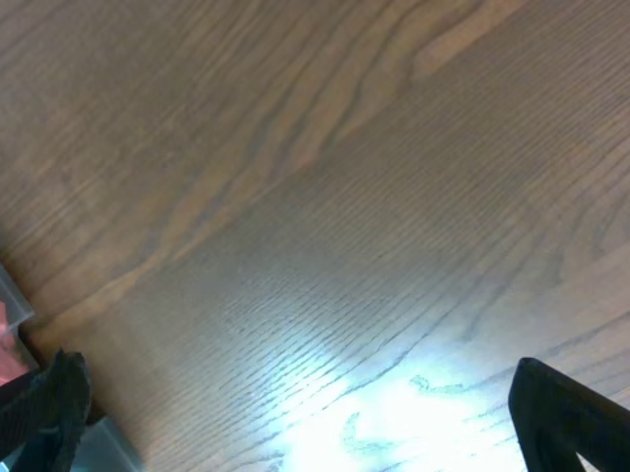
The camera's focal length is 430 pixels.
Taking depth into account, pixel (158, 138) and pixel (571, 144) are 29.7 centimeters apart.
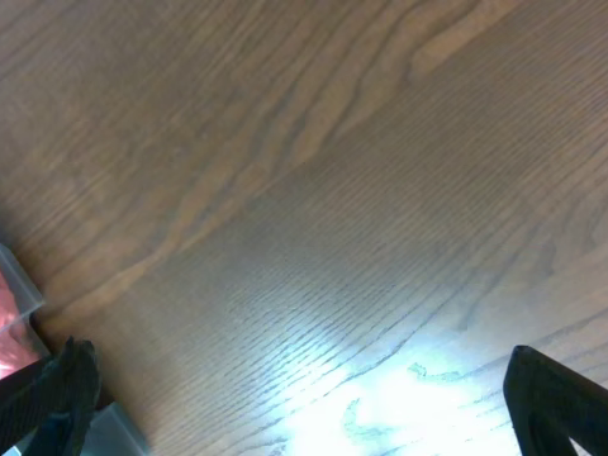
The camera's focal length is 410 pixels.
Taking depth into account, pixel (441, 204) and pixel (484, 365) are 13.5 centimeters apart.
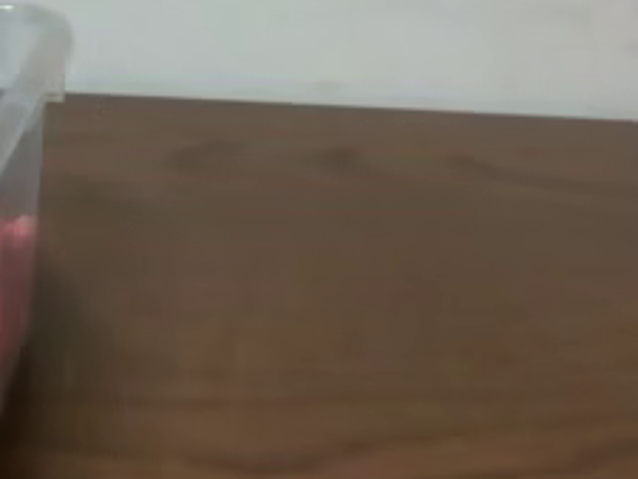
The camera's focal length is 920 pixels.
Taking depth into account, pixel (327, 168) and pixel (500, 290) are 13.3 centimeters apart.
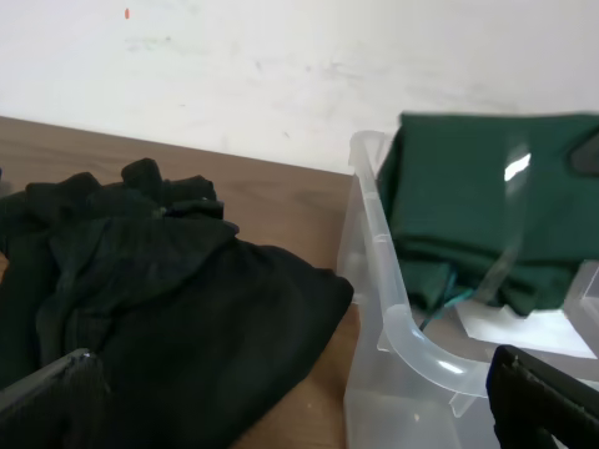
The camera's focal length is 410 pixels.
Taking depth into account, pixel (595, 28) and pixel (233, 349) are 60.6 centimeters apart.
